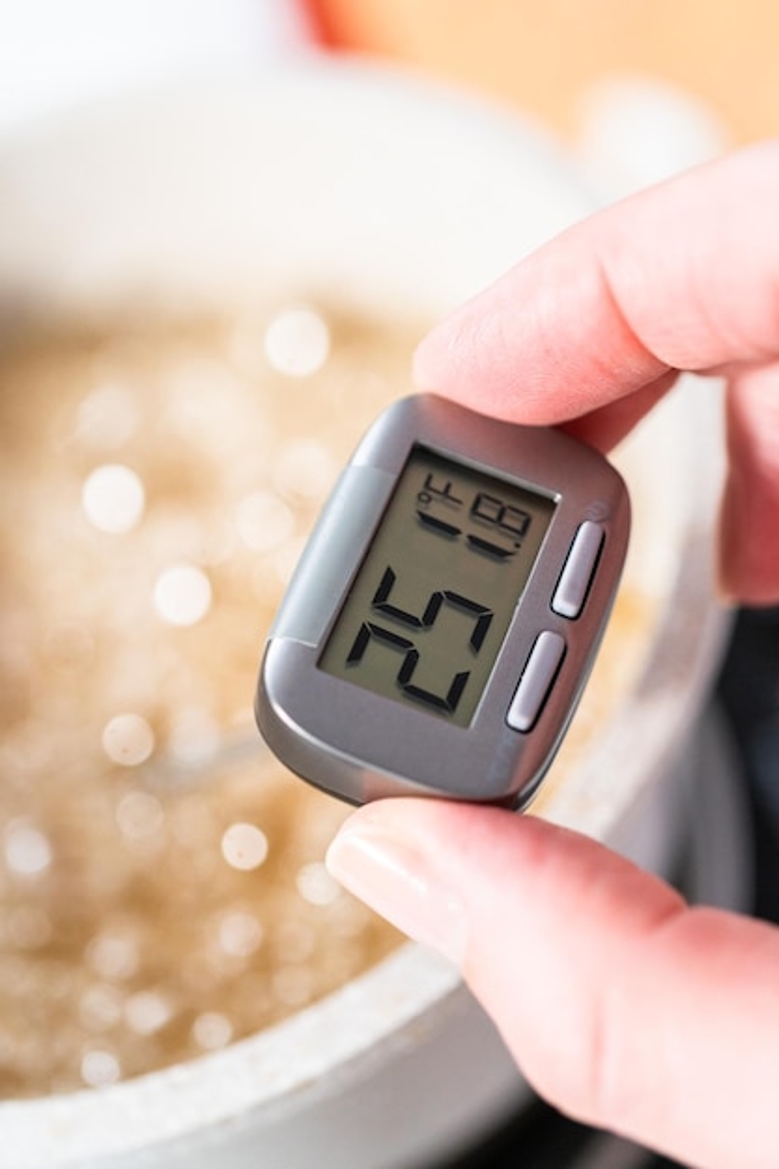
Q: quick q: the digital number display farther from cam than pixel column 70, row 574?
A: No.
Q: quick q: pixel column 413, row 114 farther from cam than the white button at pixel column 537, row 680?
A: Yes.
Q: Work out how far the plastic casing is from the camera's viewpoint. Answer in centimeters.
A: 22.9 centimeters.
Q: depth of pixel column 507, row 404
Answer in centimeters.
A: 24.9 centimeters.
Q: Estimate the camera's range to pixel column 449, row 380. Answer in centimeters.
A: 24.9 centimeters.
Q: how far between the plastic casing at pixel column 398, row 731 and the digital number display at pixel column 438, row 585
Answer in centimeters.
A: 1.9 centimeters.
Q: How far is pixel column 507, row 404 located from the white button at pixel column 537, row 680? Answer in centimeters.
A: 3.2 centimeters.
